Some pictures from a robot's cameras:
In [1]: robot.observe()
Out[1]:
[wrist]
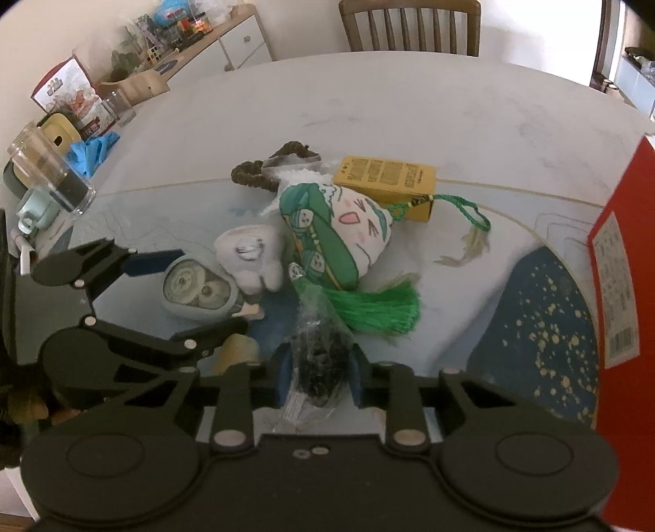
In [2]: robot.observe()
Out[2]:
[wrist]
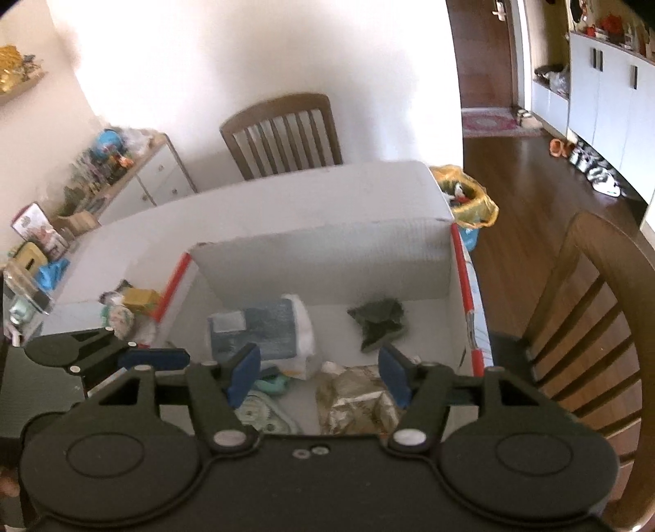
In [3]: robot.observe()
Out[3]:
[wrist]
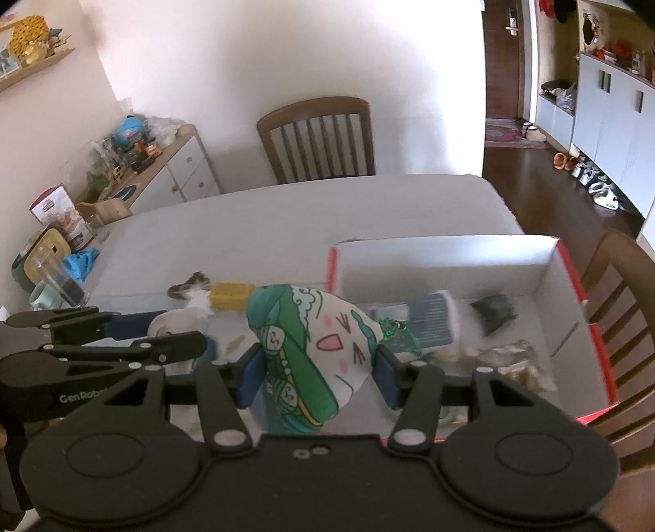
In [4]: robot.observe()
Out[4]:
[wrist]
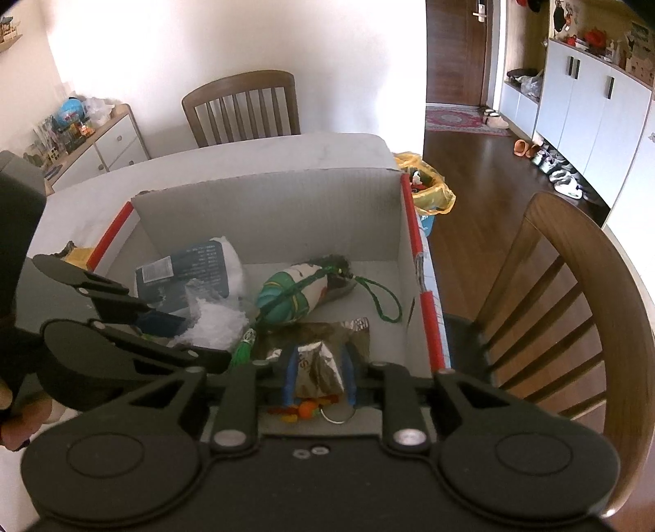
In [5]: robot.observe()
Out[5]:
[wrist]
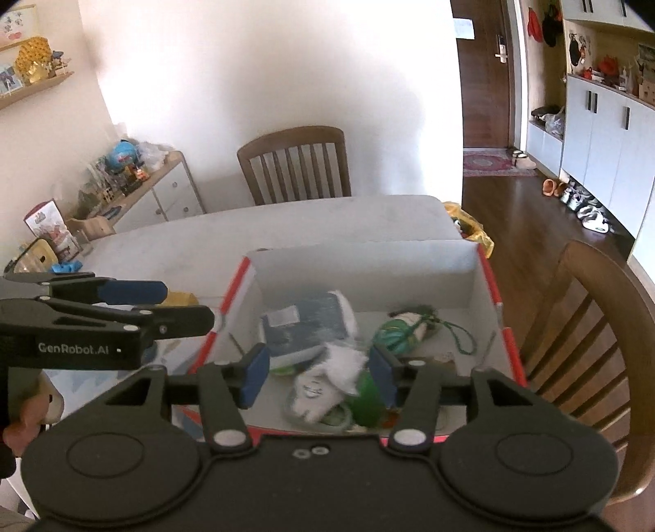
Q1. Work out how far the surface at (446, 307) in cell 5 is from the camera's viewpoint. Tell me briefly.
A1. About 37.7 centimeters from the camera.

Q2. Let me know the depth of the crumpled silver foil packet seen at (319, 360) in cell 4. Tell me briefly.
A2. About 20.0 centimeters.

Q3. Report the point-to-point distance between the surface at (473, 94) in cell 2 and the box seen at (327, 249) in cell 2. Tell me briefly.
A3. I get 287.3 centimeters.

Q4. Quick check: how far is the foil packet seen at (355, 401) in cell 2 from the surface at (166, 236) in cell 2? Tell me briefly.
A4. Around 54.3 centimeters, point to point.

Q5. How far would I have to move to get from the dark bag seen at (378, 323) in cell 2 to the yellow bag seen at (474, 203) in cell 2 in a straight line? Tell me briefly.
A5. They're about 101.3 centimeters apart.

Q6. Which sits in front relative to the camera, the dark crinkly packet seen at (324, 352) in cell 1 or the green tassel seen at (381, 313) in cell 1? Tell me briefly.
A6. The dark crinkly packet is in front.

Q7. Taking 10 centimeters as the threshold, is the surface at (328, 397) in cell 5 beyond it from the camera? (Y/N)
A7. Y

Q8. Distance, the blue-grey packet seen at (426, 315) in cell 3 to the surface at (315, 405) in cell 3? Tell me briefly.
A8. My estimate is 23.2 centimeters.

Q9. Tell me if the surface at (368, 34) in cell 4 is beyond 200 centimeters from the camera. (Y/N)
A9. N

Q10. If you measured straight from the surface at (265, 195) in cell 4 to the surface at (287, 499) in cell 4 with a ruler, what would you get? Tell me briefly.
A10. About 25.7 centimeters.

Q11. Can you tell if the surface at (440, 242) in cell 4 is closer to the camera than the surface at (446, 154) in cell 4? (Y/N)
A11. Y

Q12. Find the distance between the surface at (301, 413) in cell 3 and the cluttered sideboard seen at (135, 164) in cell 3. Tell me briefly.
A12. I get 130.2 centimeters.

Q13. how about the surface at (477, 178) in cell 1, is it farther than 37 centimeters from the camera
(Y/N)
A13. N

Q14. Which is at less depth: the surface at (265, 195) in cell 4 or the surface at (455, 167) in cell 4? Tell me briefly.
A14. The surface at (265, 195) in cell 4, by the look of it.

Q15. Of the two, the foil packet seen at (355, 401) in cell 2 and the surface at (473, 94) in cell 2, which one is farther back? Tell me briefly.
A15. The surface at (473, 94) in cell 2 is further away.

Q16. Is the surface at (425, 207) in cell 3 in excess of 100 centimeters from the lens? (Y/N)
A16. N

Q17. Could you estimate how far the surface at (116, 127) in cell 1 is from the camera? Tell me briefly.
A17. It's 52.2 centimeters away.

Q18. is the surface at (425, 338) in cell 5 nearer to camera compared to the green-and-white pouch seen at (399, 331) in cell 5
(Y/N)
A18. N

